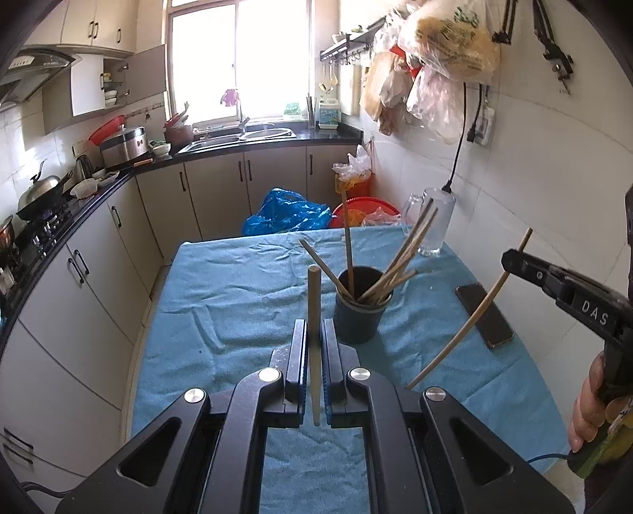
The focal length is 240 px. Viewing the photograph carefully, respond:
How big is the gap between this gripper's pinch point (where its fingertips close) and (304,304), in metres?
0.307

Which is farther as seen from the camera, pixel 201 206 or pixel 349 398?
pixel 201 206

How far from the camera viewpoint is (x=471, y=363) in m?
0.327

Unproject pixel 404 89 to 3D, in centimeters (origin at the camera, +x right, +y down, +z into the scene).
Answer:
(34.7, -66.9, 71.4)

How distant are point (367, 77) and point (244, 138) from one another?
0.855 meters

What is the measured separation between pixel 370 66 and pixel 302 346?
131.5 centimetres

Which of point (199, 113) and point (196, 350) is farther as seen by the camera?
point (199, 113)

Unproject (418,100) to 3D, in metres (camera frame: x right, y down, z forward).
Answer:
(0.306, -0.483, 0.552)

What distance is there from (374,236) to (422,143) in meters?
0.497

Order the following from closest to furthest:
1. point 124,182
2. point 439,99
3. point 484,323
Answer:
point 484,323, point 439,99, point 124,182

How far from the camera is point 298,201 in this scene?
950mm

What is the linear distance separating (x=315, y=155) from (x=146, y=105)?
1434 mm

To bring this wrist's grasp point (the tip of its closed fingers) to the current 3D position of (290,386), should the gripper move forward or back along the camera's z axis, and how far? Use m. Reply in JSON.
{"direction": "back", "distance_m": 0.053}

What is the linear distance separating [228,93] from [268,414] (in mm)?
1763

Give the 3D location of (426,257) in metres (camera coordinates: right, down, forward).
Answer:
(0.273, -0.016, 0.552)

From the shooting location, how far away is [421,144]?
0.795 meters

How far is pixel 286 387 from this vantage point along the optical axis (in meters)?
0.077

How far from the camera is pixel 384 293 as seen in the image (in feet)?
1.062

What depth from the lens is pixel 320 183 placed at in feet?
4.822

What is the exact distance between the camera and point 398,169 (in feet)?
3.286

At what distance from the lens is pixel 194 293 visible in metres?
0.444

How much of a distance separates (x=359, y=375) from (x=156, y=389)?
361 millimetres

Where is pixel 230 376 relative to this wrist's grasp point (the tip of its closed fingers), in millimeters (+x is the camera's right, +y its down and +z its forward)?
(-124, 132, 187)

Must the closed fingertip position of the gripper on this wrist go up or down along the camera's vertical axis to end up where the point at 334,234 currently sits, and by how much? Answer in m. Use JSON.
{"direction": "up", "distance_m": 0.108}

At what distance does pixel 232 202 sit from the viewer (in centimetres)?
142.0

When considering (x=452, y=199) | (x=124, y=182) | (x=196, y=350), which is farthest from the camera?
(x=124, y=182)

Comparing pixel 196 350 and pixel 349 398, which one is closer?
pixel 349 398
